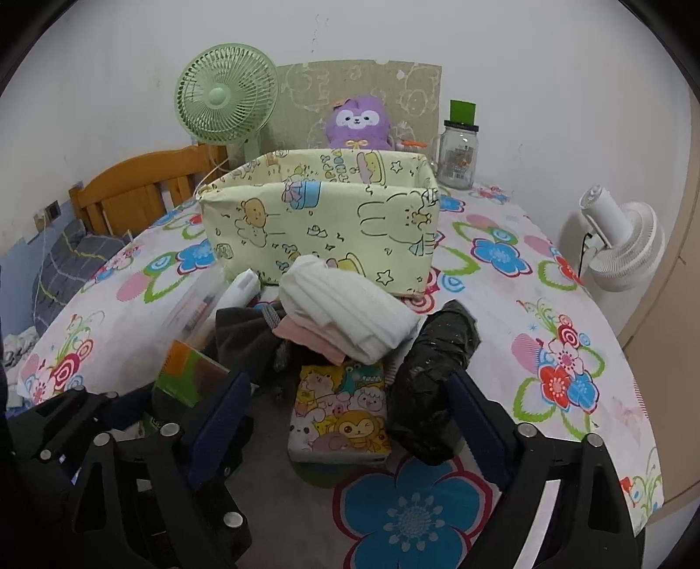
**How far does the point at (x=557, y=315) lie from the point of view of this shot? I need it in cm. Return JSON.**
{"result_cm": 20.7}

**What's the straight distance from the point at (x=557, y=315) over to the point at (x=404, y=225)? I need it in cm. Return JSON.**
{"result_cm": 18.2}

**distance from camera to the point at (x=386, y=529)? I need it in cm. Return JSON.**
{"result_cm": 9.8}

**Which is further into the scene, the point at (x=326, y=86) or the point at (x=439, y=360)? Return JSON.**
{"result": "point at (x=326, y=86)"}

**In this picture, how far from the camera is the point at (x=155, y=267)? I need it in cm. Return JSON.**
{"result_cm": 28.8}

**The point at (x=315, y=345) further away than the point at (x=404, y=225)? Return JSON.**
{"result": false}

